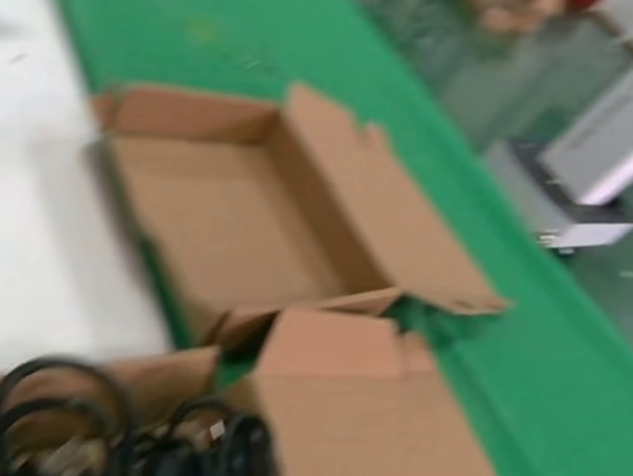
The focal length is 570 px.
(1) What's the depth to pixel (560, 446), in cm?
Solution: roughly 55.7 cm
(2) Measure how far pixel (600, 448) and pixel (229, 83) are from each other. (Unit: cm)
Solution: roughly 56.9 cm
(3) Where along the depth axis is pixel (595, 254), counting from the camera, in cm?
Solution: roughly 289.8 cm
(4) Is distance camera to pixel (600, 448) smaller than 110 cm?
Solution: yes
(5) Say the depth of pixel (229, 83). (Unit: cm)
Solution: roughly 68.8 cm
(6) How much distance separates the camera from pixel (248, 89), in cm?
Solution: roughly 70.3 cm
